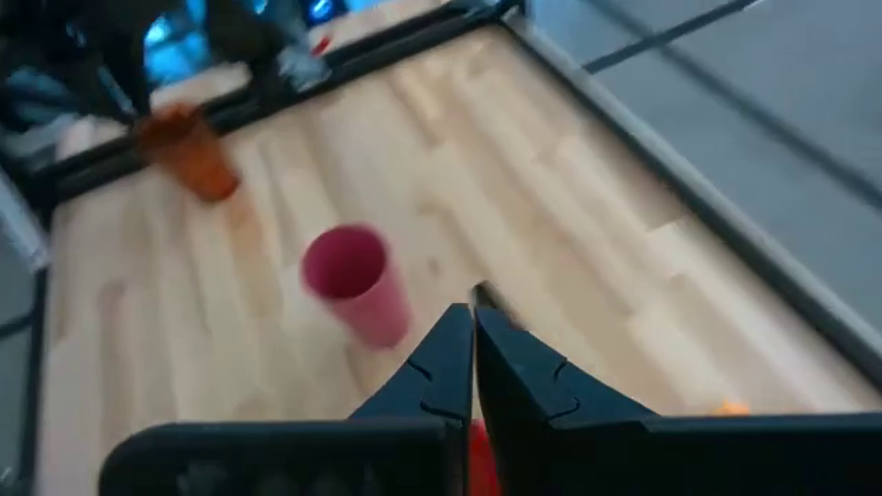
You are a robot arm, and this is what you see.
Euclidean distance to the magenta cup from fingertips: 33 centimeters
